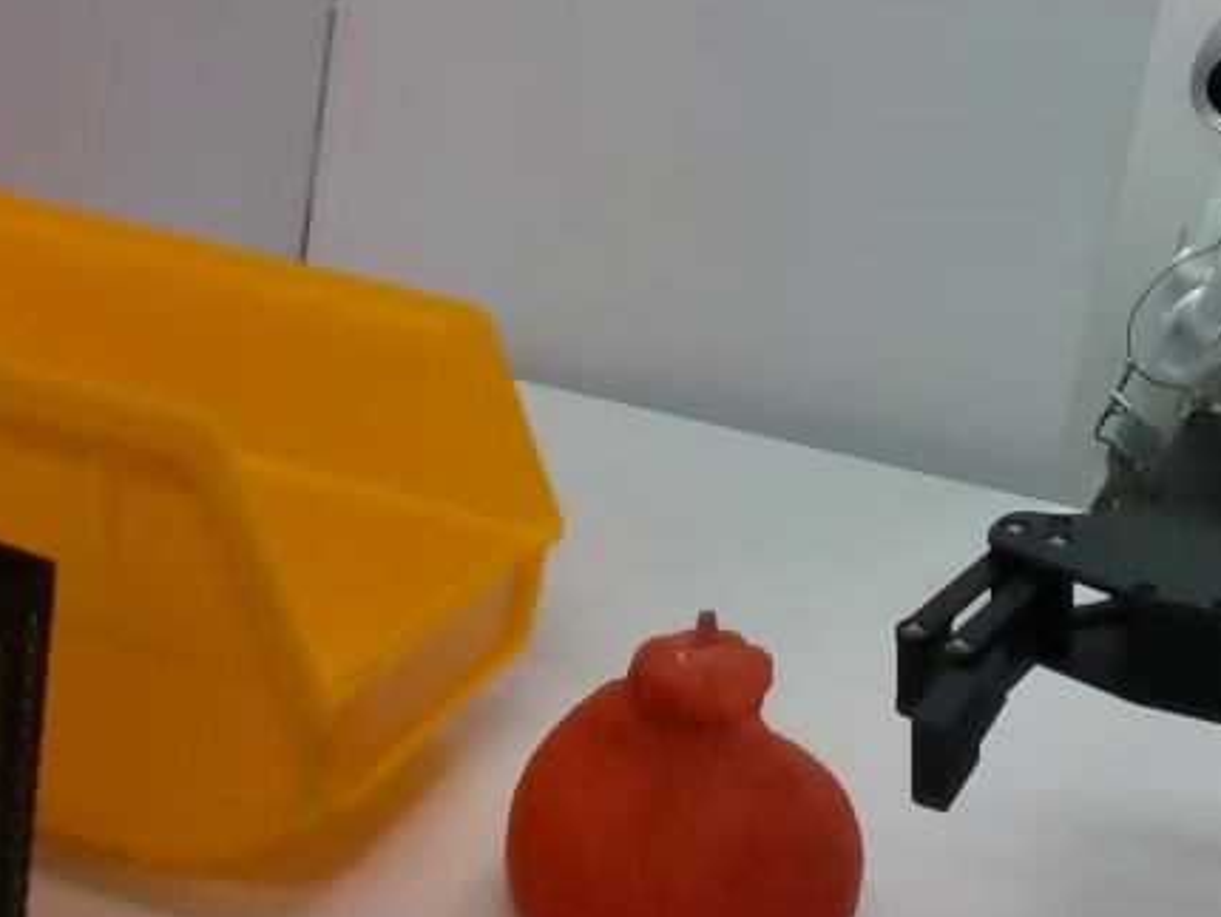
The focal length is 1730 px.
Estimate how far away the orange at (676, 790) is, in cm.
41.5
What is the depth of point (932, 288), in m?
0.881
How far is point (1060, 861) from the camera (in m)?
0.507
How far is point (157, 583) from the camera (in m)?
0.396
